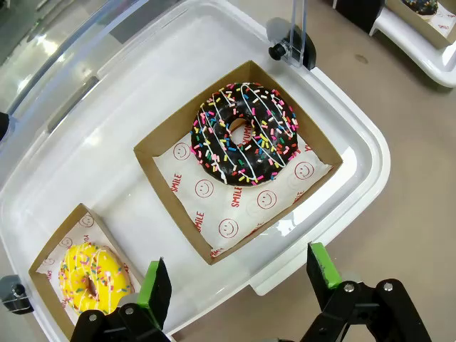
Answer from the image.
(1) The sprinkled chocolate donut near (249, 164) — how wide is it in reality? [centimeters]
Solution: roughly 8.8 centimeters
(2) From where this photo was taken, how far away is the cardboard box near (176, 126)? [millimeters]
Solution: Approximately 235 millimeters.
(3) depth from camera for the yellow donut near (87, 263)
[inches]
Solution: About 8.7 inches.
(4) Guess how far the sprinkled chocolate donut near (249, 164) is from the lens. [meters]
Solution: Around 0.206 meters.
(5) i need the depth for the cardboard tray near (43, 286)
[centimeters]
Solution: It's about 24.4 centimeters away.
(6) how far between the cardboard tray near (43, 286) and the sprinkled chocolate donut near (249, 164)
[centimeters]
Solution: Straight line: 29.3 centimeters.
